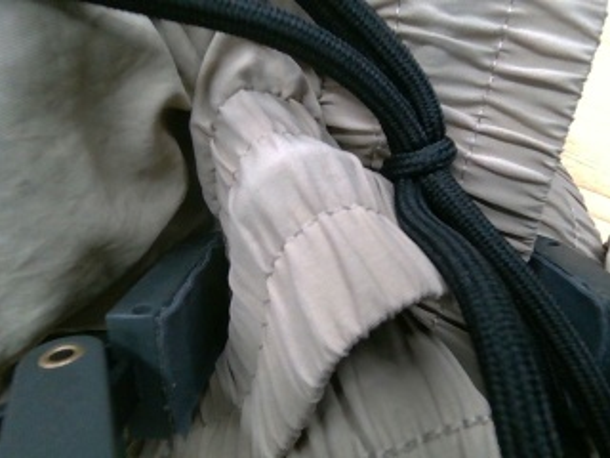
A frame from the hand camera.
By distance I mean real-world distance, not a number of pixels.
1. The spot at (380,374) is how far from the spot at (304,436)? Answer in a sentence.
My estimate is 16 mm.
2. Estimate how far from the lens the spot at (246,380) is. Tell me briefly.
Approximately 76 mm.
3. In three-dimensional space, how far apart are the spot at (576,237) and the spot at (75,361)? Tell me briefly.
Estimated: 123 mm.
4. Compare the depth of the spot at (279,41) and the spot at (576,237). Which is farther? Tell me briefly.
Farther: the spot at (576,237)
5. Can you estimate how far the spot at (42,37) is from the spot at (279,41)? Tell me briefly.
About 44 mm.
6. what depth is the spot at (75,361) at
Tell me briefly.
Roughly 62 mm.
7. how far away is the spot at (380,374) from the camera in this shot
Answer in a sentence.
The camera is 66 mm from the spot at (380,374).
8. I want to know how far the spot at (42,37) is from the camera. Answer in a sentence.
It's 78 mm away.
